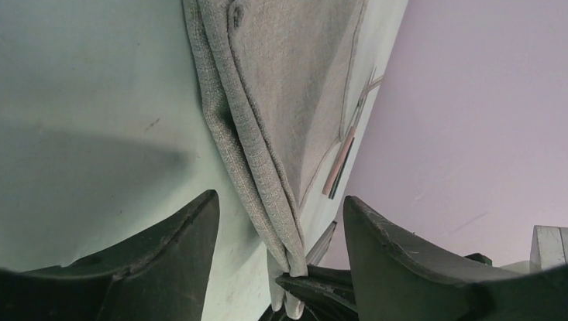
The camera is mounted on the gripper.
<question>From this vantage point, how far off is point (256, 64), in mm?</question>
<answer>Around 174 millimetres.</answer>
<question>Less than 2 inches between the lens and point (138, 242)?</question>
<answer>no</answer>
